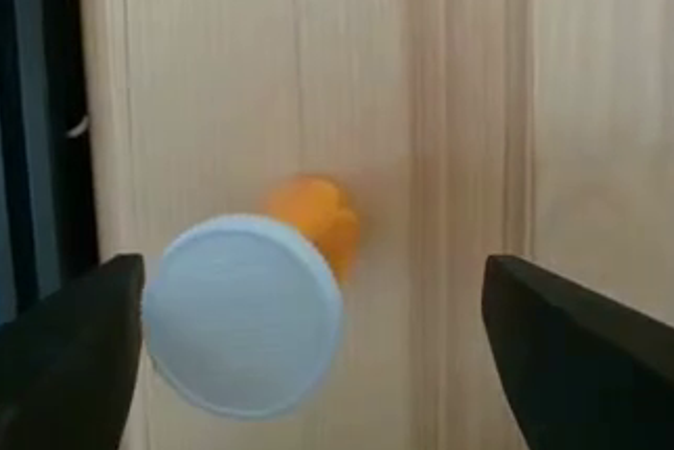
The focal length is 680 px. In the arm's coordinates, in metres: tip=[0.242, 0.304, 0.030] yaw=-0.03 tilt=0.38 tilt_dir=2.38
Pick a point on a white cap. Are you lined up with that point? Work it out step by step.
White cap: pixel (248, 312)
Going straight down, the gripper lands at: (324, 276)
Offset right in the picture: about -0.006 m
Offset up in the picture: about 0.000 m
Picture right, in the arm's axes = (cos(yaw), sin(yaw)) = (cos(-0.03), sin(-0.03)) = (1.000, -0.030)
Picture up, in the arm's axes = (-sin(yaw), cos(yaw)) = (0.030, 1.000)
Move = offset right * picture right + offset up * picture up = -0.006 * (1.000, -0.030) + 0.000 * (0.030, 1.000) = (-0.006, 0.000) m
New position = tip + move = (0.242, 0.304) + (-0.006, 0.000) = (0.236, 0.304) m
Distance to move = sqrt((-0.006)^2 + 0.000^2) = 0.006 m
Lined up (within 0.02 m)? 0.006 < 0.02, so yes
